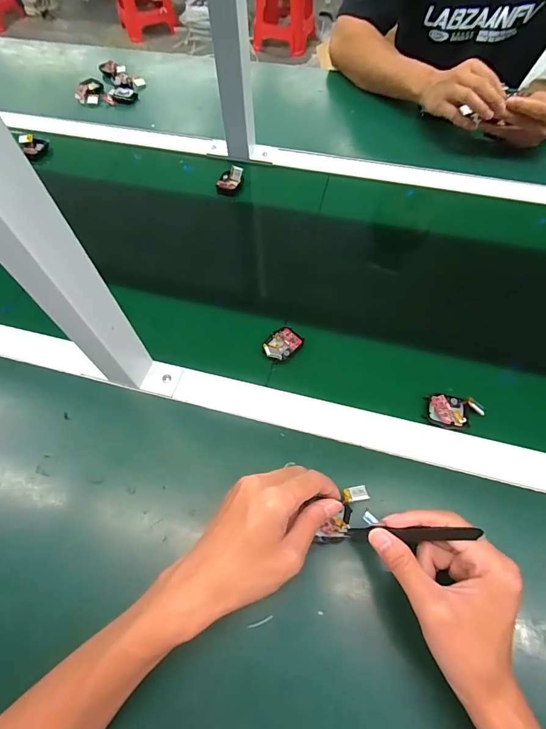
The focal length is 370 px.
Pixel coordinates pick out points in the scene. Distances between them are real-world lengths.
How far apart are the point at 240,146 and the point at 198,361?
38.0 centimetres

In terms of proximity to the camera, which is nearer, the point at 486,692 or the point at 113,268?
the point at 486,692

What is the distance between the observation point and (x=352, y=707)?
300mm

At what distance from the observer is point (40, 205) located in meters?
0.246

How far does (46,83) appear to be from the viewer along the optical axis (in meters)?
0.772

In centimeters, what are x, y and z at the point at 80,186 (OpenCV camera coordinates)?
(-33.0, -30.5, 64.1)

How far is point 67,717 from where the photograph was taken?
0.248 meters

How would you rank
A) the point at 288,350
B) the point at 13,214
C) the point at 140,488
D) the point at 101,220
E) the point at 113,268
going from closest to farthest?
1. the point at 13,214
2. the point at 140,488
3. the point at 288,350
4. the point at 101,220
5. the point at 113,268

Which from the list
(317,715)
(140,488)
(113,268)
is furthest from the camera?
(113,268)

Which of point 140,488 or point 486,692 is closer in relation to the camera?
point 486,692

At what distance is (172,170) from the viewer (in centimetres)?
69.6

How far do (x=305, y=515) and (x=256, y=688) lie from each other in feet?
0.472

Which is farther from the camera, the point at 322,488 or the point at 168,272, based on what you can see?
the point at 168,272

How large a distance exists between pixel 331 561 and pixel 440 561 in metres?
0.094

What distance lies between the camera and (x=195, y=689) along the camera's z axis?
11.94 inches

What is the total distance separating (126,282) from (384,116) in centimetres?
61.6

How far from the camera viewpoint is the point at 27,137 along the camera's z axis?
66.3 centimetres

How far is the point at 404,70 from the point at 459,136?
0.498ft

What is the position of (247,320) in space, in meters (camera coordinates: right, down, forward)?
(-0.033, -0.058, 0.491)

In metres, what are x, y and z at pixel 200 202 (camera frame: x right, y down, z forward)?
(-0.148, -0.329, 0.758)

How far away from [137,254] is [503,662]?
82.1 cm

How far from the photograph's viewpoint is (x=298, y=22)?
212.2 centimetres

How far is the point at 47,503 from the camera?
37.7cm
